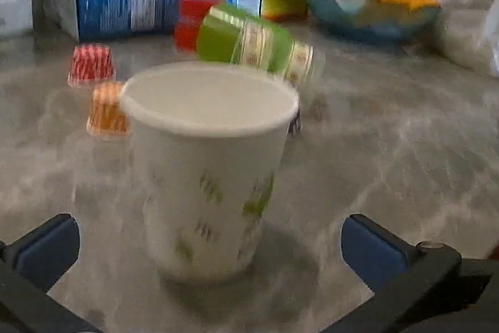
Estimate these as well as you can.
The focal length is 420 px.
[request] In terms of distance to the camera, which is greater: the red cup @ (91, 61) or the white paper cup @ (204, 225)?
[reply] The red cup.
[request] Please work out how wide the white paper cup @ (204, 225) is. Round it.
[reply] About 0.06 metres.
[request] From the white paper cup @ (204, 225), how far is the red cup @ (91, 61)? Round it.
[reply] About 0.28 metres.
